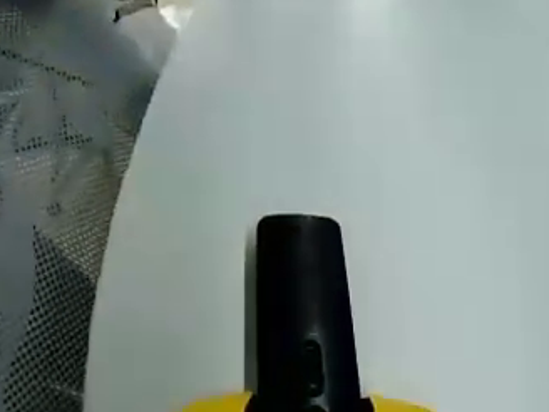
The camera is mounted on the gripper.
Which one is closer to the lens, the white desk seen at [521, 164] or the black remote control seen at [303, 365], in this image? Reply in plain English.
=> The black remote control is closer.
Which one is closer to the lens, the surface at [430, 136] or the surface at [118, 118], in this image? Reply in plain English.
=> The surface at [430, 136] is closer.
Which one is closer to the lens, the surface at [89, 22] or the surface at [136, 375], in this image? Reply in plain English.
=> The surface at [136, 375] is closer.
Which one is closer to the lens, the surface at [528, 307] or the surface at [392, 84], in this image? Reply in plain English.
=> The surface at [528, 307] is closer.
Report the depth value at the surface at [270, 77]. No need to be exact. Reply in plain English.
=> The camera is 0.24 m from the surface at [270, 77].
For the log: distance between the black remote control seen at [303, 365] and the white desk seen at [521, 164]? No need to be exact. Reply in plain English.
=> Approximately 0.18 m.
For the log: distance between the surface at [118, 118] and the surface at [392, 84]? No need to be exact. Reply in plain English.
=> My estimate is 0.20 m.
